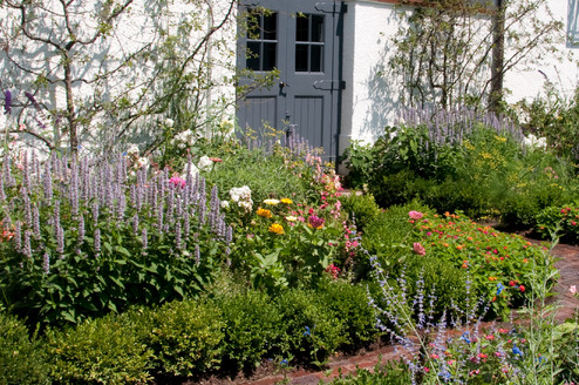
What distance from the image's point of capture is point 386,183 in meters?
9.58

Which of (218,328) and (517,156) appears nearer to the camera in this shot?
(218,328)

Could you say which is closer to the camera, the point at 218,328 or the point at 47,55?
the point at 218,328

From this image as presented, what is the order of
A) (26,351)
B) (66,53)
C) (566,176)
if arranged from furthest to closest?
(566,176), (66,53), (26,351)

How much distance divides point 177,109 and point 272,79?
139 cm

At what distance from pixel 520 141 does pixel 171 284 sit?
7127 mm

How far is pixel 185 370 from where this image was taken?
4.31m

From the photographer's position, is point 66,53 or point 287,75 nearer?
point 66,53

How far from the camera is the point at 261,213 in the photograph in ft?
18.3

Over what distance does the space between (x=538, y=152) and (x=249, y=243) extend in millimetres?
6245

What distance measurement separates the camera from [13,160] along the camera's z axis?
259 inches

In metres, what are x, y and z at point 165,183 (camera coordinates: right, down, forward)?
(-0.78, -0.06, 5.10)

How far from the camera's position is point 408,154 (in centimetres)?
991

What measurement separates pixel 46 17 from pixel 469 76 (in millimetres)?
6461

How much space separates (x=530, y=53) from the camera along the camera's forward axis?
12.7 metres

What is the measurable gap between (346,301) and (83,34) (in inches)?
185

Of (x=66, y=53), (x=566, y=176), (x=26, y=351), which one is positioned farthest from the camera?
(x=566, y=176)

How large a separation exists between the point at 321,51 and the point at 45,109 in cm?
390

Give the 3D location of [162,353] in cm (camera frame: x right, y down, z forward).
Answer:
(-65, 83, 425)

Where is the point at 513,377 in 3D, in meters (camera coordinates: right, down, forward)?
(0.74, 0.61, 2.65)

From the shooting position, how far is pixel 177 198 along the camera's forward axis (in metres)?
4.81

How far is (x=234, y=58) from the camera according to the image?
9.22 meters

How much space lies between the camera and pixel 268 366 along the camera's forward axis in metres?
4.60
